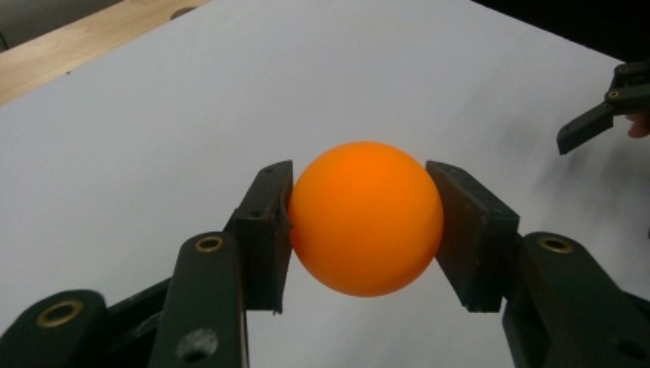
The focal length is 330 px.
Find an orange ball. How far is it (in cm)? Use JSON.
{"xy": [364, 203], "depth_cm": 8.1}
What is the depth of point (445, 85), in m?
0.331
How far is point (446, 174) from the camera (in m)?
0.094
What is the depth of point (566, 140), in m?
0.245
